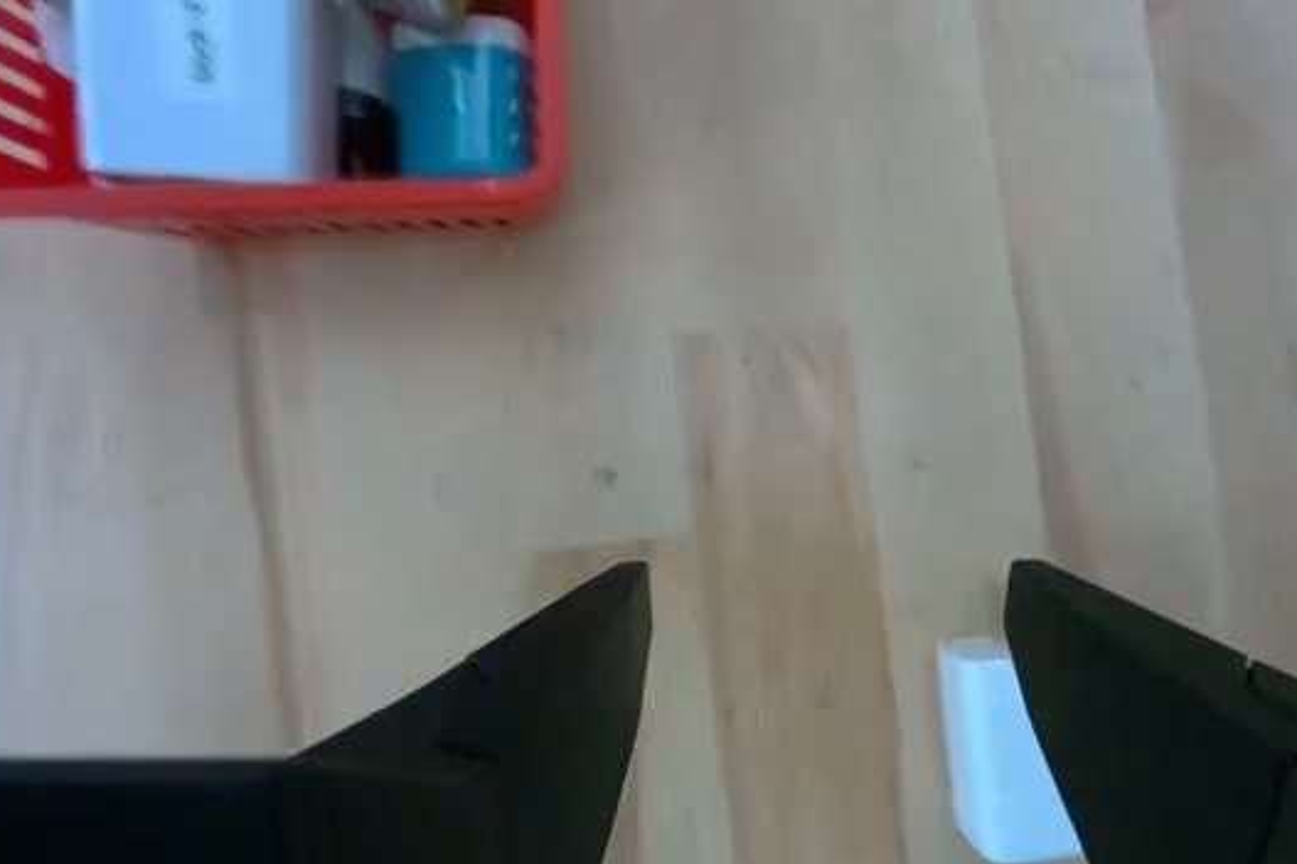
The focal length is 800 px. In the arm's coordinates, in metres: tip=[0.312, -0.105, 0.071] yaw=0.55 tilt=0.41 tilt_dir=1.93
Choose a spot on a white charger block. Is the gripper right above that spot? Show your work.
White charger block: at (205, 72)
Spot straight below the gripper: (779, 550)
Gap right in the picture ≈ -0.099 m
Gap up in the picture ≈ 0.083 m
Picture right, in the arm's axes = (cos(yaw), sin(yaw)) = (cos(0.55), sin(0.55)) = (0.853, 0.523)
Picture up, in the arm's axes = (-sin(yaw), cos(yaw)) = (-0.523, 0.853)
Move = gap right × picture right + gap up × picture up = -0.099 × (0.853, 0.523) + 0.083 × (-0.523, 0.853) = (-0.128, 0.019) m
New position = tip + move = (0.312, -0.105) + (-0.128, 0.019) = (0.184, -0.086) m
Length of the move = √((-0.128)² + 0.019²) = 0.129 m
Lined up (within 0.02 m)? 0.129 ≥ 0.02, so no
